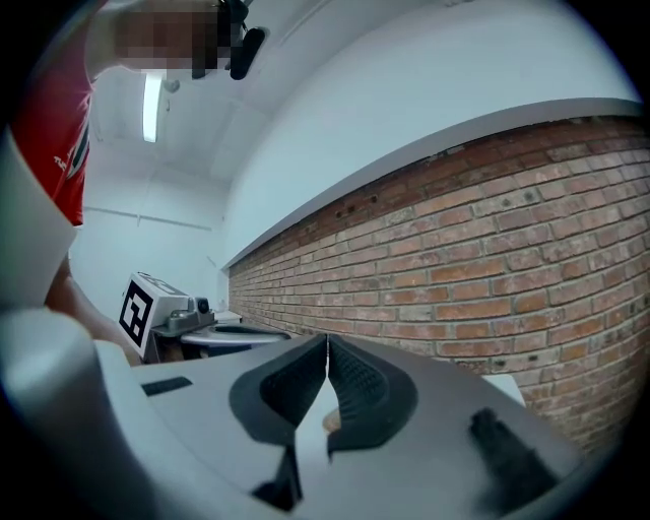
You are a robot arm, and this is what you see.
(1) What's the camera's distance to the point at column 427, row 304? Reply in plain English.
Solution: The camera is 447mm from the point at column 427, row 304.
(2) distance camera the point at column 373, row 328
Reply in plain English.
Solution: It's about 568mm away.
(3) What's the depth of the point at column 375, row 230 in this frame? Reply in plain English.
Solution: That's 616mm.
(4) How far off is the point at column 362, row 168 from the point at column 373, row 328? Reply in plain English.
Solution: It comes to 619mm.
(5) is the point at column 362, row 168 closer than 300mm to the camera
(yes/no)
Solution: No.
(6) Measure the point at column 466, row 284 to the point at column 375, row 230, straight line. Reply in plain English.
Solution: approx 388mm
